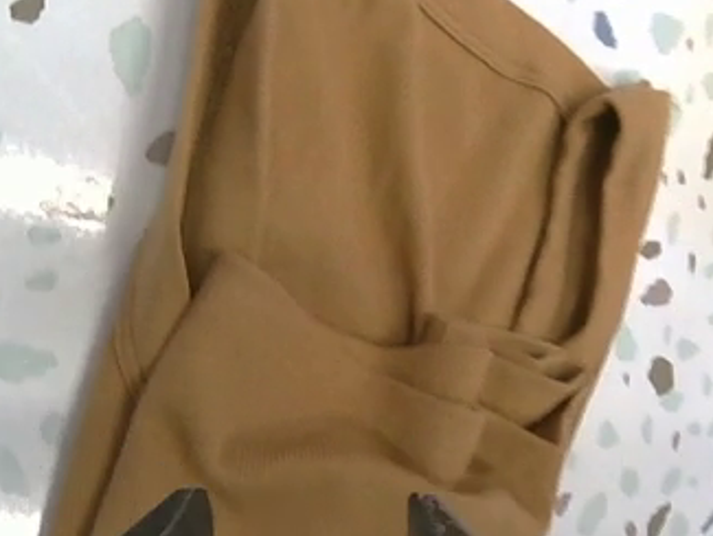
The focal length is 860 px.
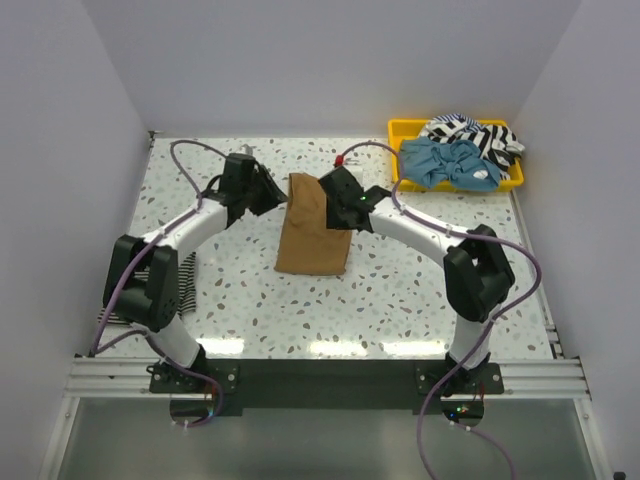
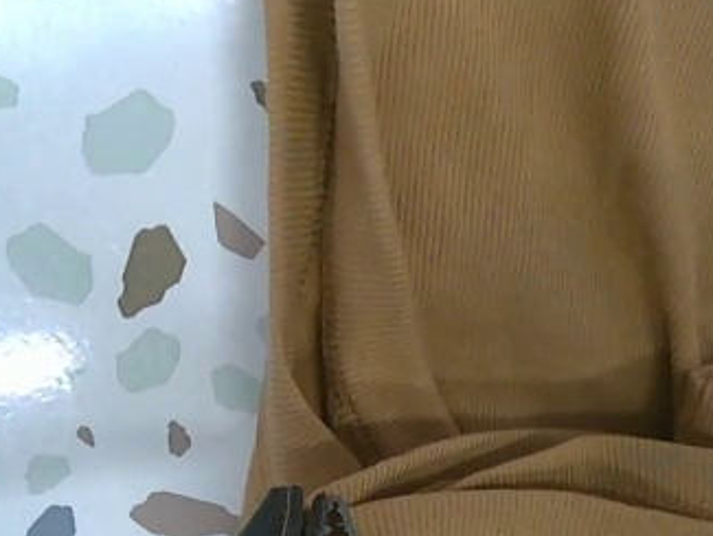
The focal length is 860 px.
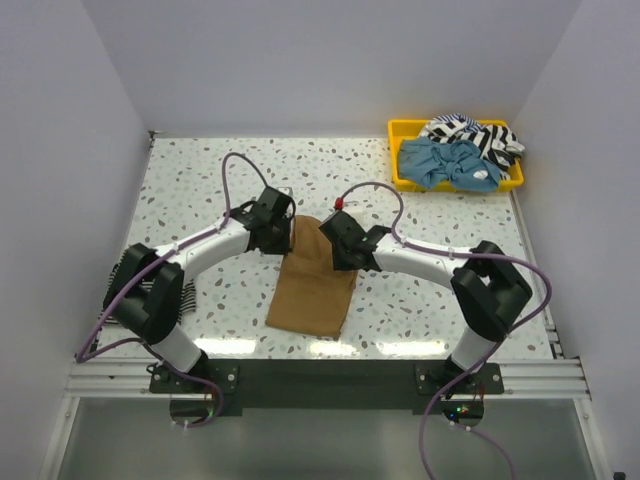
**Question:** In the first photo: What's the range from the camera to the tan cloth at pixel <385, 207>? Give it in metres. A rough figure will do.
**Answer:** Depth: 0.28 m.

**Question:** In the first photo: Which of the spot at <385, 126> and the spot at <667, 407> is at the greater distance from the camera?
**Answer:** The spot at <667, 407> is the farther one.

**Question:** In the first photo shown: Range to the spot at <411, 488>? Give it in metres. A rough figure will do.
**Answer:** About 0.26 m from the camera.

